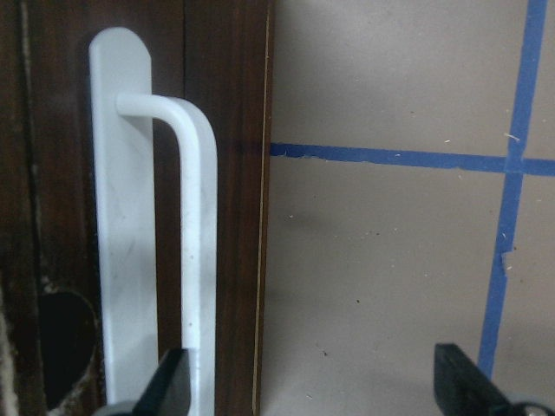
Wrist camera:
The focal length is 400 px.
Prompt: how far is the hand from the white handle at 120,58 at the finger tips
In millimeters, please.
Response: 129 mm

